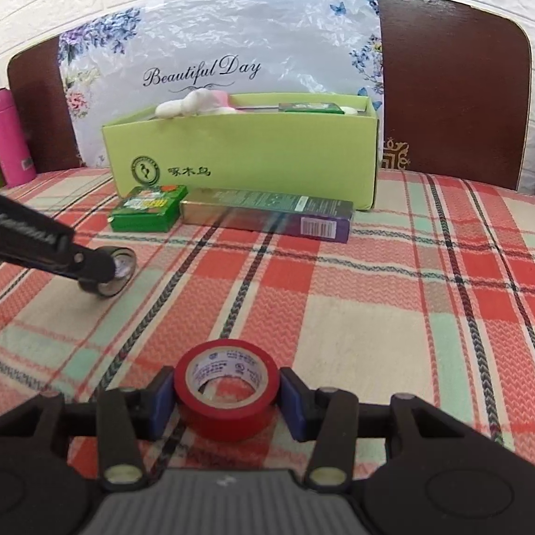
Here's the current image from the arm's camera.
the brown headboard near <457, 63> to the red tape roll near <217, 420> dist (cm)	45.9
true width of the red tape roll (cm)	3.7
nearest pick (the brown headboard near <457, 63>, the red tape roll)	red tape roll
